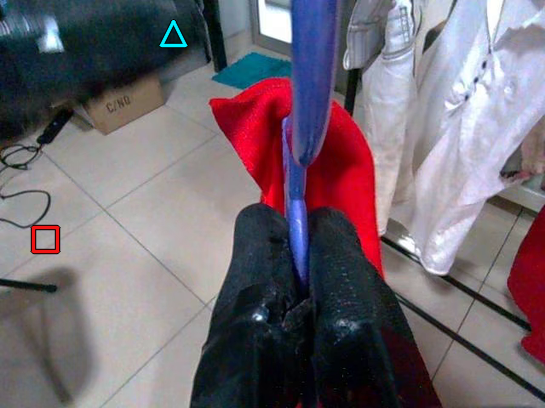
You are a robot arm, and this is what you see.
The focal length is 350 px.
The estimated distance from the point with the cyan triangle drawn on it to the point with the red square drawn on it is 131.9 cm.
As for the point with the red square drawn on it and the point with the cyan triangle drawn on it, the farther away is the point with the red square drawn on it.
